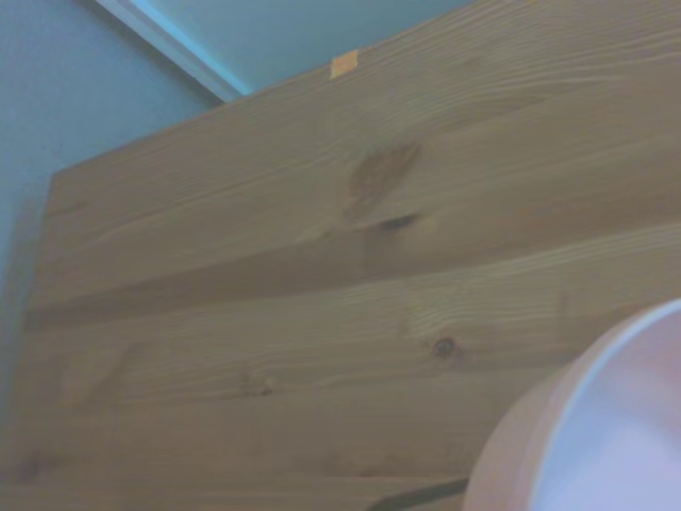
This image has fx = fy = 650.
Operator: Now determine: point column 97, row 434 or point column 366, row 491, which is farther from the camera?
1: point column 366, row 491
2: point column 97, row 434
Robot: 2: point column 97, row 434
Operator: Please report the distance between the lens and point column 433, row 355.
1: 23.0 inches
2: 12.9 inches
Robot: 2: 12.9 inches
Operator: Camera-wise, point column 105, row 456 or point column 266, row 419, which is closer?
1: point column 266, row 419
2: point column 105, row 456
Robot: 1: point column 266, row 419
